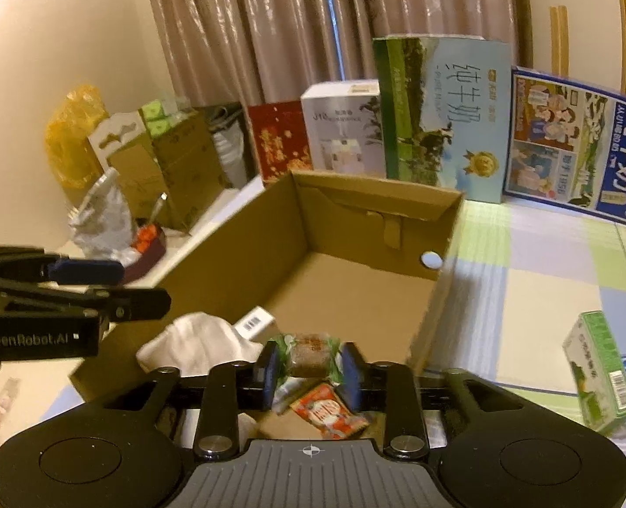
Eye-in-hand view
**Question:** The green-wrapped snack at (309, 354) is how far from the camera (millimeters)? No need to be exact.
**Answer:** 130

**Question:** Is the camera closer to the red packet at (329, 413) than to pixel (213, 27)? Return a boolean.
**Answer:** True

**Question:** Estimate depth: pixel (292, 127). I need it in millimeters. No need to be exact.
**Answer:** 563

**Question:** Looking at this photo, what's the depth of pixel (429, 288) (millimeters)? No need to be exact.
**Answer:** 375

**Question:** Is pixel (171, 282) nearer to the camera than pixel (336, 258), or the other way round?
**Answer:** pixel (171, 282)

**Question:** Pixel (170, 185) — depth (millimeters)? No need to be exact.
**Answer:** 1097

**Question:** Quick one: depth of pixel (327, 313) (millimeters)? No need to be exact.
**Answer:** 375

